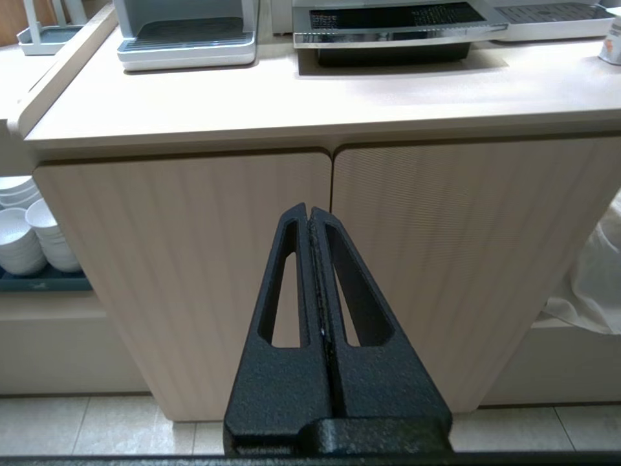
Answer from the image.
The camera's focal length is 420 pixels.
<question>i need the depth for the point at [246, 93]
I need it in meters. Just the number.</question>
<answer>0.583</answer>
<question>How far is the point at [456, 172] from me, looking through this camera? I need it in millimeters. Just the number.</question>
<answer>580</answer>
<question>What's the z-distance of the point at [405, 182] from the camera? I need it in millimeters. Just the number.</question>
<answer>585</answer>
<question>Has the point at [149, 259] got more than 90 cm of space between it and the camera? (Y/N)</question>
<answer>N</answer>
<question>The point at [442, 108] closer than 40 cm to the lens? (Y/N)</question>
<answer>N</answer>
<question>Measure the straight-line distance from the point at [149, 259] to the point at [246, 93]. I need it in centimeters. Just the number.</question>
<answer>29.9</answer>
